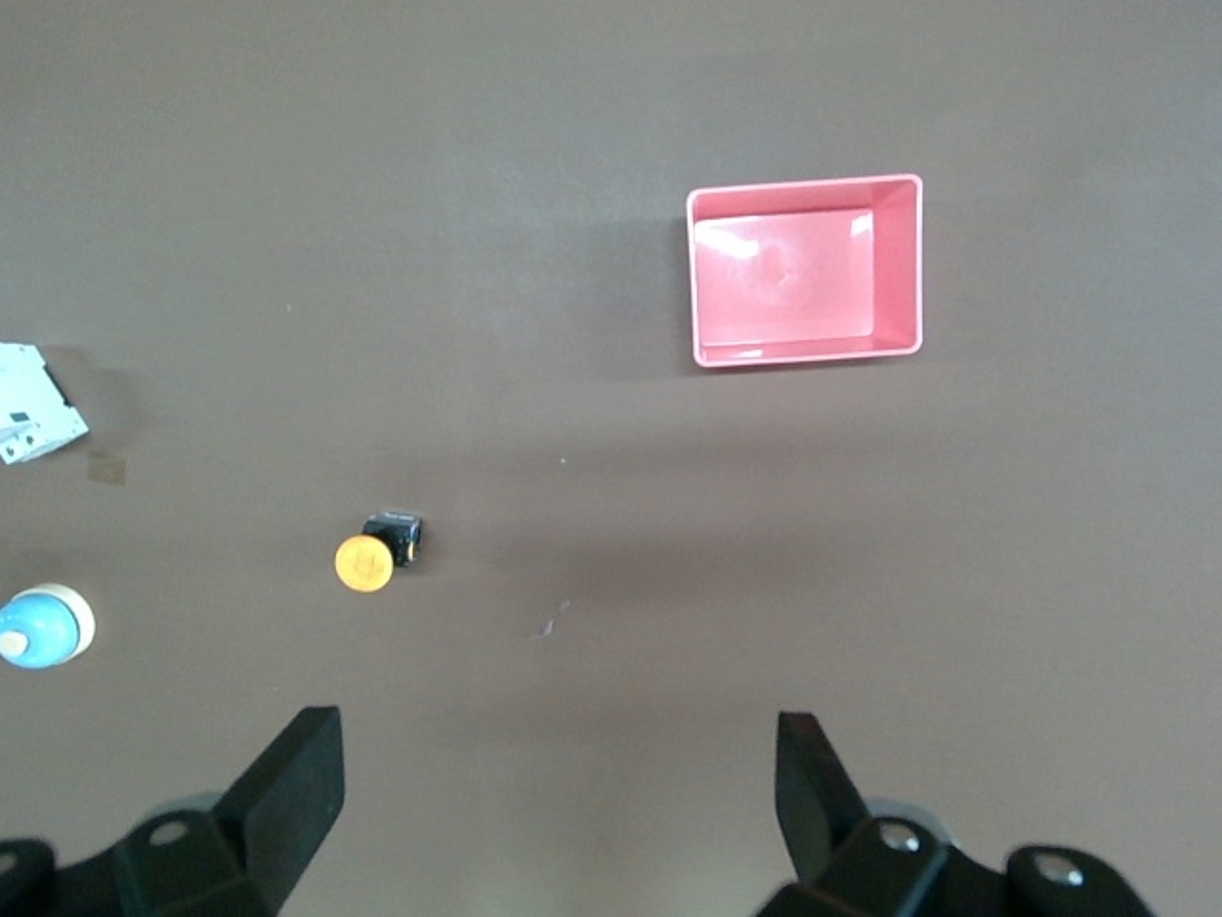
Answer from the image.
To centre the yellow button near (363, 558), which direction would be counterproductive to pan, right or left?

right

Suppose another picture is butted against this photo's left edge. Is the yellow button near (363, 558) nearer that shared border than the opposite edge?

yes

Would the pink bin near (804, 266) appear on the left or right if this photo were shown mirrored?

left

